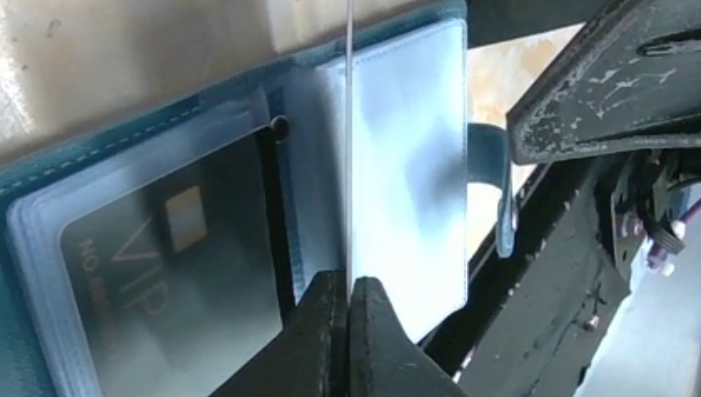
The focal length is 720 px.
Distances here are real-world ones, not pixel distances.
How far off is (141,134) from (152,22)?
2.1cm

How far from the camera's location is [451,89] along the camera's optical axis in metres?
0.197

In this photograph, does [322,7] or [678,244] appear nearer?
[322,7]

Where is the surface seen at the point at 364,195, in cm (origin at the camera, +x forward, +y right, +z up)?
(18.1, 0.4, 0.1)

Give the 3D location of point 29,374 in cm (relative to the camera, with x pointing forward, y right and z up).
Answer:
(12.8, -5.7, -3.2)

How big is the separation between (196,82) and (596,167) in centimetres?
24.3

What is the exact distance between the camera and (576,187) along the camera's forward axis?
0.331m

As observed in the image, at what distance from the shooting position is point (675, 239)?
0.392m

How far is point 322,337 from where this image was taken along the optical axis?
4.10 inches

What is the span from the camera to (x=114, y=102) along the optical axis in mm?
133

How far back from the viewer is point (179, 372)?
6.16 inches

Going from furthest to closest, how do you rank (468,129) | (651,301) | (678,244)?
(651,301), (678,244), (468,129)

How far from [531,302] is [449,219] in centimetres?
12.3

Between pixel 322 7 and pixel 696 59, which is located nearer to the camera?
pixel 696 59

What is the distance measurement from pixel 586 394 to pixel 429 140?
0.910 ft

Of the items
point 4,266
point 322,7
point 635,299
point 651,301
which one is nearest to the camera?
point 4,266

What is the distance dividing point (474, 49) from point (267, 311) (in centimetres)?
11.3

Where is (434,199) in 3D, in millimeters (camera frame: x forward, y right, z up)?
(204, 24, 0)

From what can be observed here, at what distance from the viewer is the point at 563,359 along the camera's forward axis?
355 mm

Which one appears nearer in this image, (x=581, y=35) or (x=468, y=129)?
(x=581, y=35)

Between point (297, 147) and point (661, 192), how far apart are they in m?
0.291

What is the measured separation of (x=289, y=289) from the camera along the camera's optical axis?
0.591 feet

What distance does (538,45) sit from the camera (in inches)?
10.62
